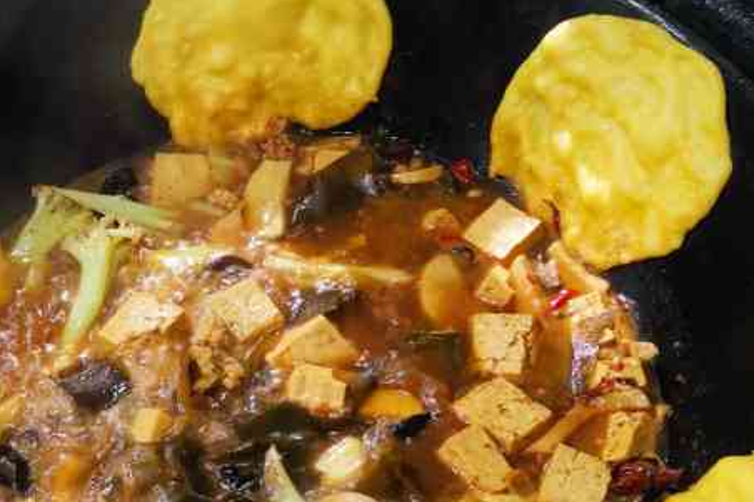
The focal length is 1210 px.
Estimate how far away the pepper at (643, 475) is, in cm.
43.7
